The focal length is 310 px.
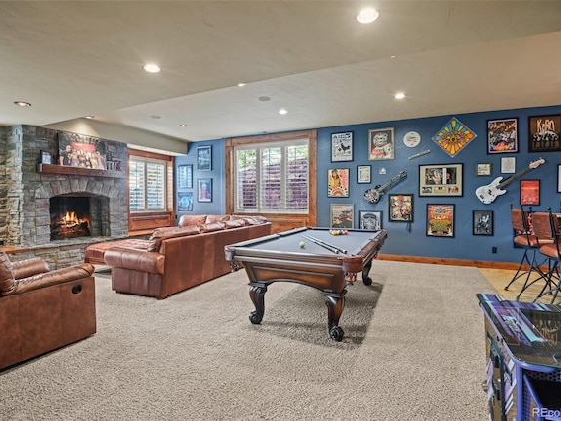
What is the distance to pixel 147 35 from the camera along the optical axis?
2.41 metres

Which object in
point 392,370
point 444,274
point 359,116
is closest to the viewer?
point 392,370

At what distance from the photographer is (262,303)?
2.96m

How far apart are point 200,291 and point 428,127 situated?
502cm

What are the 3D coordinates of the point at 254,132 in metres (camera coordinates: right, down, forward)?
(-0.63, -1.85, 7.29)

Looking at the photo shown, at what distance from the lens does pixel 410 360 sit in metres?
2.28

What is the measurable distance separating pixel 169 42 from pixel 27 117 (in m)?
3.70

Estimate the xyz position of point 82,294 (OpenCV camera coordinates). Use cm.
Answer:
(-170, 73, 263)

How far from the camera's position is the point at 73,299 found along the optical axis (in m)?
2.57

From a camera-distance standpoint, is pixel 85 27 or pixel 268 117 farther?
pixel 268 117

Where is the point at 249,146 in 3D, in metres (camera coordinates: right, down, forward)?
(-0.78, -1.60, 7.68)

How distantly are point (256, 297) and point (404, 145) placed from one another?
4.61 metres

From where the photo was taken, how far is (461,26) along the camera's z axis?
226 cm

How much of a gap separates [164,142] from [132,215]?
197 cm

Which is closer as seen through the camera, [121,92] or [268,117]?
[121,92]

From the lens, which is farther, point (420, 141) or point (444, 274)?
point (420, 141)

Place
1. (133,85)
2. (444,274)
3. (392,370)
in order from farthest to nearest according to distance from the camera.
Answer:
1. (444,274)
2. (133,85)
3. (392,370)

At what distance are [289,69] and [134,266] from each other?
291 centimetres

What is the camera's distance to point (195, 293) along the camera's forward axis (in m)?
3.98

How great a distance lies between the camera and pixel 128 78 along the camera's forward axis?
3.29 meters

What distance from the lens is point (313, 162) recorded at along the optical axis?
690cm

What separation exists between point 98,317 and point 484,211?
241 inches

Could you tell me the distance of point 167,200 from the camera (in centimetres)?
865
